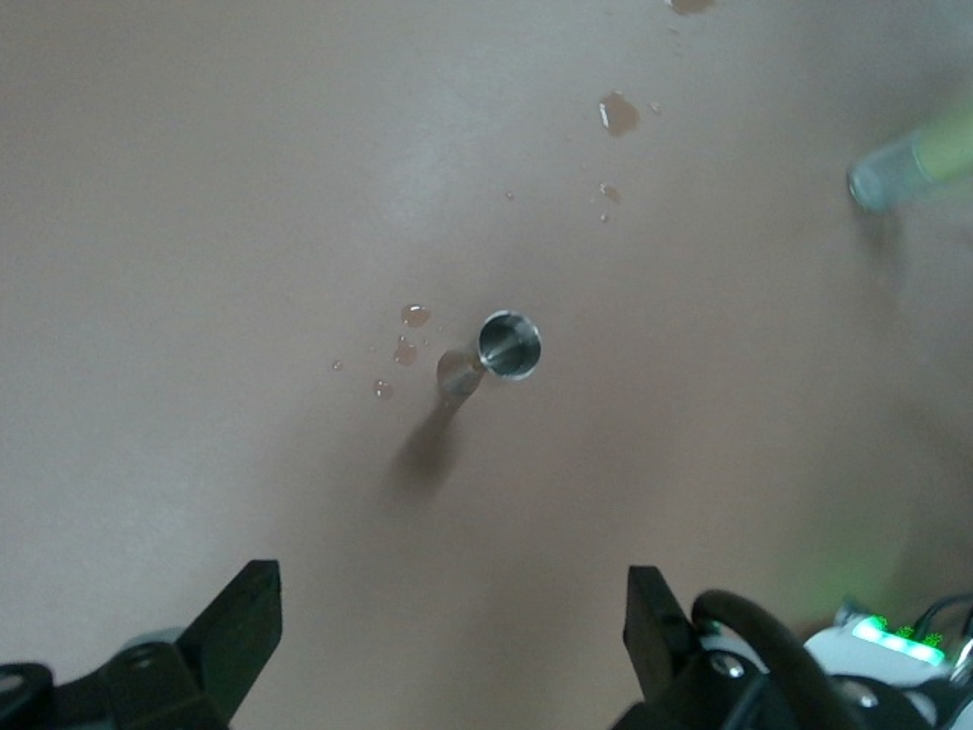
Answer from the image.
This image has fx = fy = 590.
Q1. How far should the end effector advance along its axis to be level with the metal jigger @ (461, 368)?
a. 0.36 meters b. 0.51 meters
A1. a

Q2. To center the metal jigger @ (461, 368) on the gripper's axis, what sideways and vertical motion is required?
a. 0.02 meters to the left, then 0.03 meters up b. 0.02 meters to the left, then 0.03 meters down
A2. a

